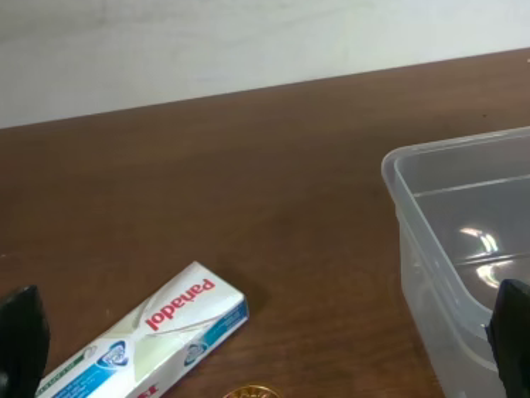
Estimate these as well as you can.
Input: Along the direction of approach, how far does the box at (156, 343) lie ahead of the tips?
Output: Looks like 11.0cm.
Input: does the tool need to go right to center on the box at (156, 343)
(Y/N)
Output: N
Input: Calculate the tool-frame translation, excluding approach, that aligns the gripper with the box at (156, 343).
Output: The gripper should go 6.6cm left and 14.1cm down.
